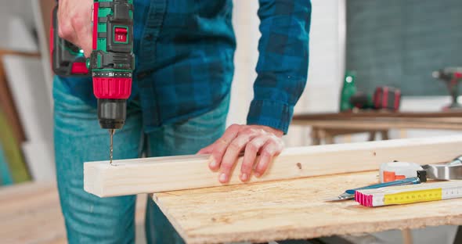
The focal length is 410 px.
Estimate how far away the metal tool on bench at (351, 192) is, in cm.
65.2
